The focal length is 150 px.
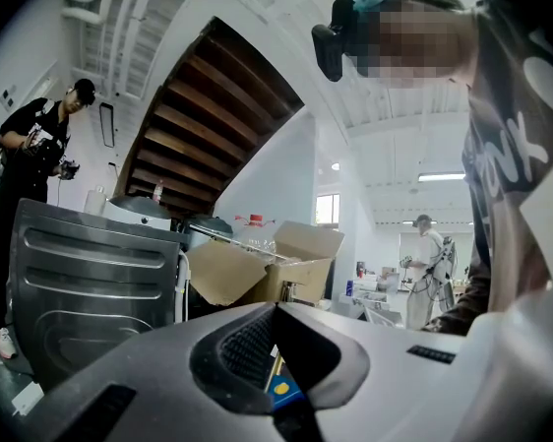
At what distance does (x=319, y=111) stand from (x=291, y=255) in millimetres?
1522

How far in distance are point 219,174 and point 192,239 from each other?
103.0cm

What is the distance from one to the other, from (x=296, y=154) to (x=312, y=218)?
0.746m

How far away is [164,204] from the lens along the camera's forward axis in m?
1.798

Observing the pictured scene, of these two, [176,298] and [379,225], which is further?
[379,225]

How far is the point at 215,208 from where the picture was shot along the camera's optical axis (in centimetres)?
230.4

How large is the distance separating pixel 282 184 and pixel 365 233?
529.7 cm

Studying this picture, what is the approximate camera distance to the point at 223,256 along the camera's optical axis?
0.612 m

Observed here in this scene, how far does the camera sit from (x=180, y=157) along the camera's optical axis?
150.2cm

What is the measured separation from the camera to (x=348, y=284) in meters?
1.269

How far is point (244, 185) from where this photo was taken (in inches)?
77.02

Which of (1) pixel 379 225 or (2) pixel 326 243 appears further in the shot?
(1) pixel 379 225

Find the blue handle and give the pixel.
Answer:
[282,384]

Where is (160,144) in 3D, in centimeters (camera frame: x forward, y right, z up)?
(124.5, -120.9, 83.5)

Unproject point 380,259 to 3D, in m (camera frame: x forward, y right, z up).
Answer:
(5.218, 4.214, -1.499)

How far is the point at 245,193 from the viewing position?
190.0 cm

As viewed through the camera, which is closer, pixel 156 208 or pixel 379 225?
pixel 156 208

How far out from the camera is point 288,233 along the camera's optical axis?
125.0 cm
